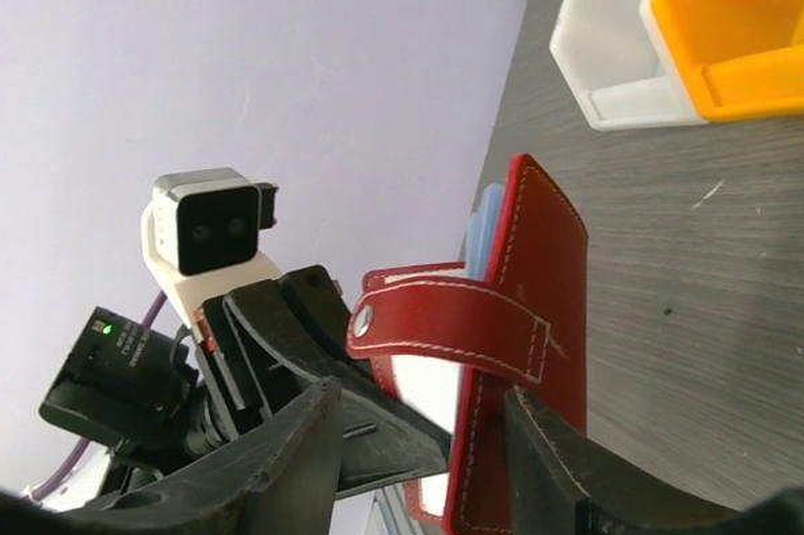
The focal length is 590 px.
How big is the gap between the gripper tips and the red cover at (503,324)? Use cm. I estimate 3 centimeters.
